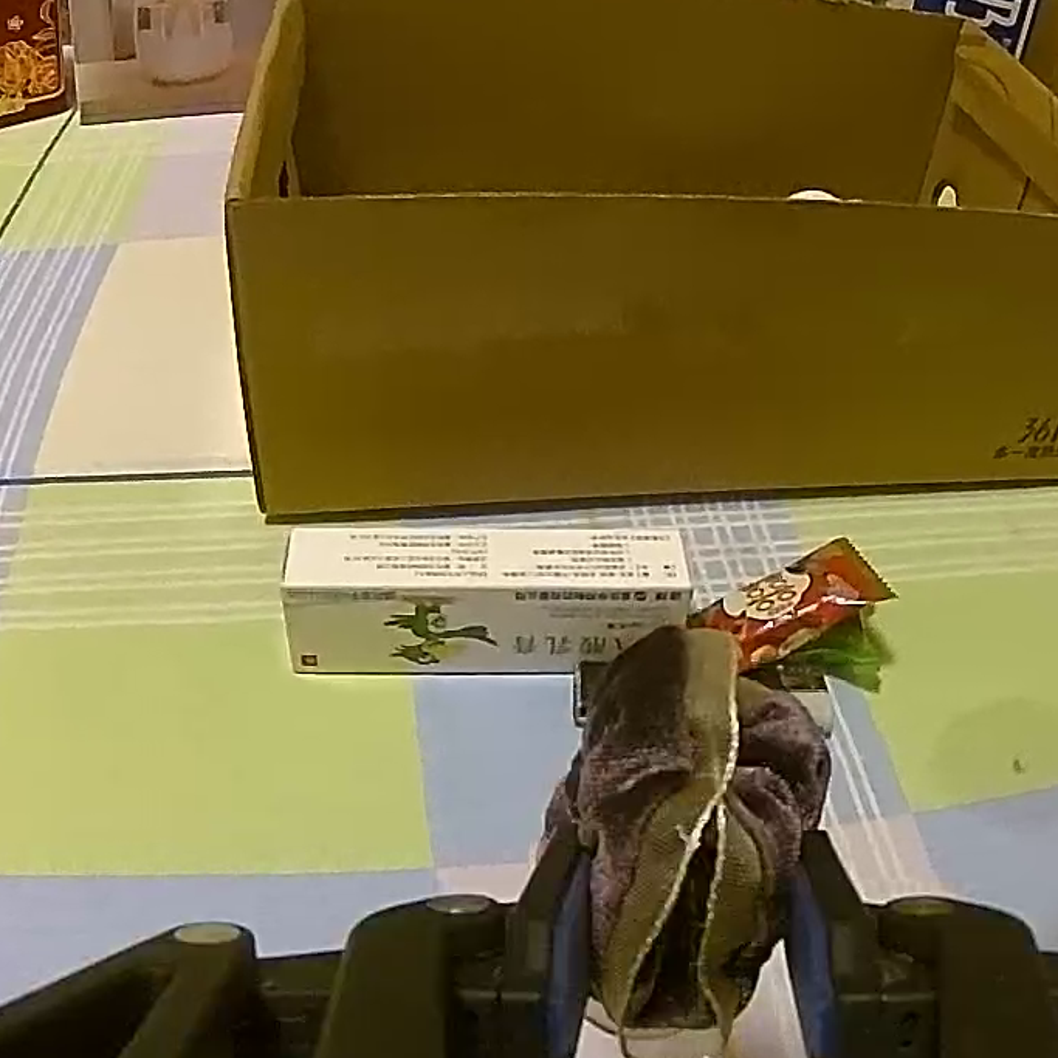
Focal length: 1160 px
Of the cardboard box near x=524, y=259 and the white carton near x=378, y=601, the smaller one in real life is the white carton.
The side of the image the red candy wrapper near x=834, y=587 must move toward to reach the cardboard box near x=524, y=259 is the left.
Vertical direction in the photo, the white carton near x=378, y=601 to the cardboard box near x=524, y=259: up.
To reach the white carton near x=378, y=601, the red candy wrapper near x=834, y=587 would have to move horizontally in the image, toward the left.
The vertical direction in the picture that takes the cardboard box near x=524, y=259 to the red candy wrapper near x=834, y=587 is down.
